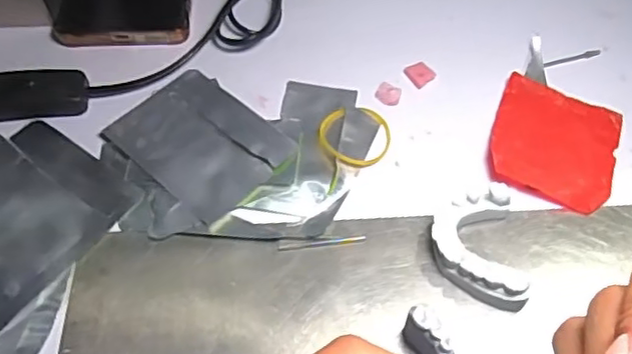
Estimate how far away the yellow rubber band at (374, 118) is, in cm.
34.9
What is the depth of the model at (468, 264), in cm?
30.8
